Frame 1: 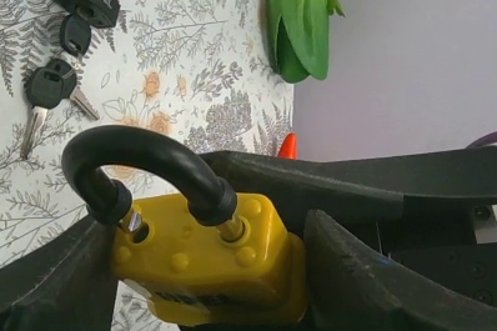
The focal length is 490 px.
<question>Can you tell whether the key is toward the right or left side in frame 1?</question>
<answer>left</answer>
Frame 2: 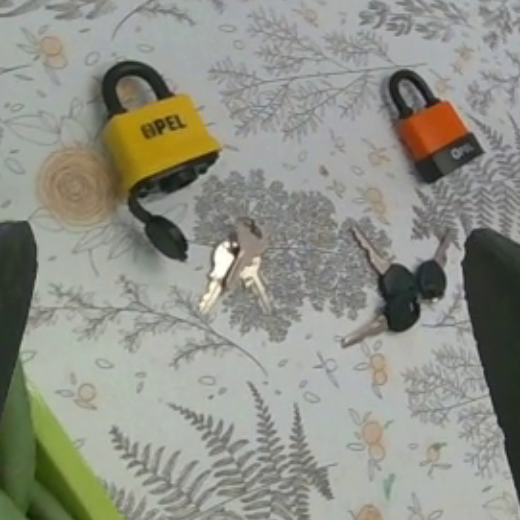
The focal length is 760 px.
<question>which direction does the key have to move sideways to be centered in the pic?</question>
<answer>left</answer>
